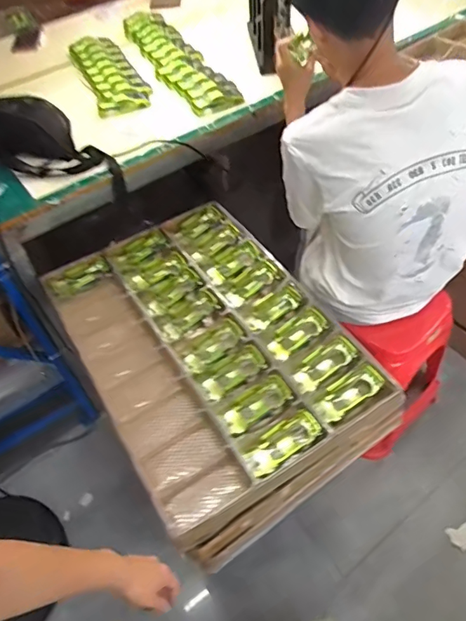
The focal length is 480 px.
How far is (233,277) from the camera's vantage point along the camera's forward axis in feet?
3.47

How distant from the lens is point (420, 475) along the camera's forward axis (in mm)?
1381

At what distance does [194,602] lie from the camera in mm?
1202

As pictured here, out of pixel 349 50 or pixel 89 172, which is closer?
pixel 349 50

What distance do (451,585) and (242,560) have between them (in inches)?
21.26

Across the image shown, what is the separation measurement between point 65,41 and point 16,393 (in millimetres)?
1107

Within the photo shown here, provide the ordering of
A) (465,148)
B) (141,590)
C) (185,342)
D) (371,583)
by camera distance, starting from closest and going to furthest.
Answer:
(141,590) → (465,148) → (185,342) → (371,583)

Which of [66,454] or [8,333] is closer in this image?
[8,333]

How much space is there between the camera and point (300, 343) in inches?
37.03

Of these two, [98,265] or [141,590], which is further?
[98,265]

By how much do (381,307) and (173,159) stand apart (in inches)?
23.21

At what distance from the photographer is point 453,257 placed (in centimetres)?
97.8

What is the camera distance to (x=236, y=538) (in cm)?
79.4

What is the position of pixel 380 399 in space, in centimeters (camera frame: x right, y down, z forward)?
(25.7, 15.4, 83.4)

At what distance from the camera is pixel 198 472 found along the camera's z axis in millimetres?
812

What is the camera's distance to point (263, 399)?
2.843ft

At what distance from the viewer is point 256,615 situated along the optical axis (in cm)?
120.9

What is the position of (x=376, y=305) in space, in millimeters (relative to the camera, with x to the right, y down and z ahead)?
(318, -11, 1061)

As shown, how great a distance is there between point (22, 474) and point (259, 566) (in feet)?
2.50

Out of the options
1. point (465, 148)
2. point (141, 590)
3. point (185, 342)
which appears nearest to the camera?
point (141, 590)

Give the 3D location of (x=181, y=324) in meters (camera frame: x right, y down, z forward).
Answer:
(-0.107, 0.030, 1.006)

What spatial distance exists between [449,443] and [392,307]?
2.109ft

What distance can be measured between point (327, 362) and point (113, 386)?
0.42 m
